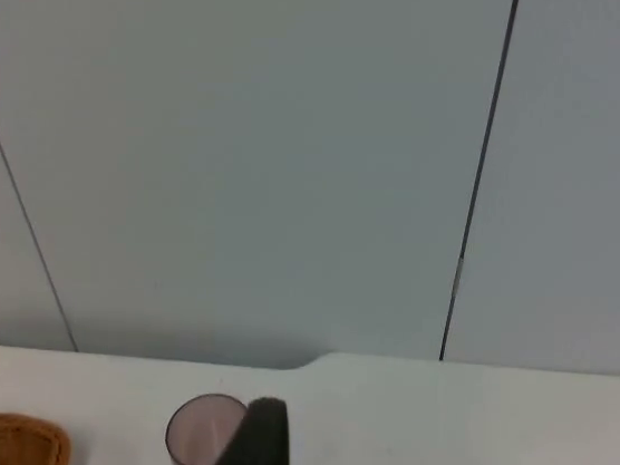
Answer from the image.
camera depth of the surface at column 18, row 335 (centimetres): 76.8
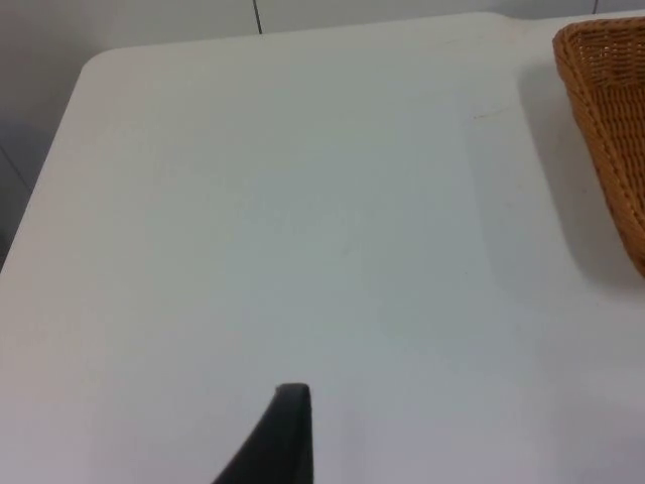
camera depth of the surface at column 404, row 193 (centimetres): 55.3
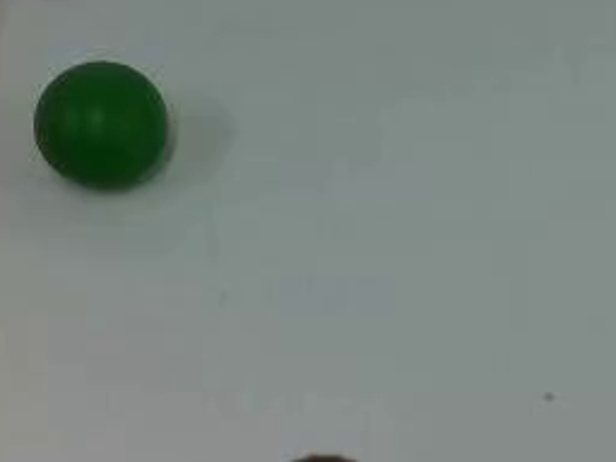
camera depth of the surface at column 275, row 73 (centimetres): 54.9
